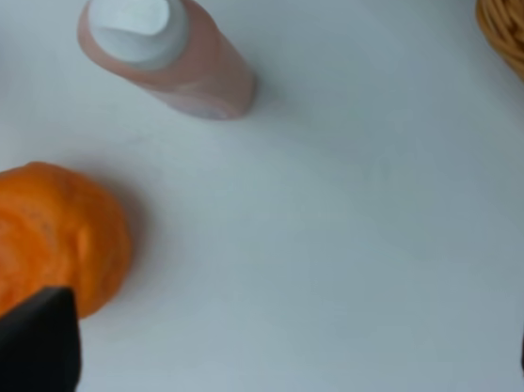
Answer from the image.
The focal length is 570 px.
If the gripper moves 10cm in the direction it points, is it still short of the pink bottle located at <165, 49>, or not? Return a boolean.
False
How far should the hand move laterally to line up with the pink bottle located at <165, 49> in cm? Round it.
Left 4cm
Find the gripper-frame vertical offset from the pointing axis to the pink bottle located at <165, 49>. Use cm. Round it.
Up 4cm
